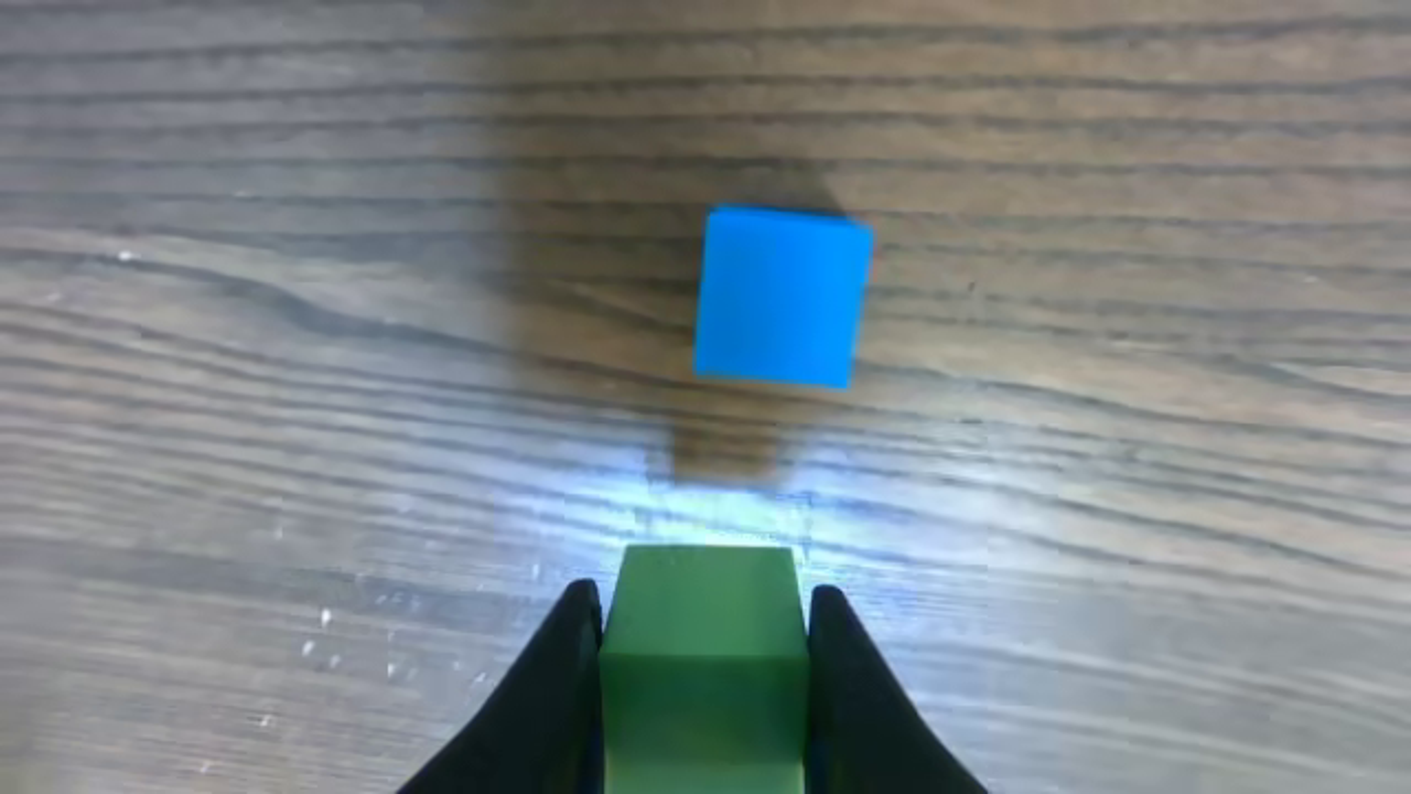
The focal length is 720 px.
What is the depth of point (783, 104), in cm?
13.3
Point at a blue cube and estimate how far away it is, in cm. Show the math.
Location: (785, 296)
Opposite edges: (775, 380), (791, 211)
Size in pixels = sqrt((791 - 775)^2 + (380 - 211)^2) = 170 px
True size ≈ 2.7 cm
Distance = focal length * true size / size in pixels = 720 * 2.7 / 170 = 11.4 cm
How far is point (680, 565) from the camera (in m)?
0.103
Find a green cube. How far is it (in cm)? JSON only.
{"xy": [706, 689], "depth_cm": 8.3}
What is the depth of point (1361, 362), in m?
0.140
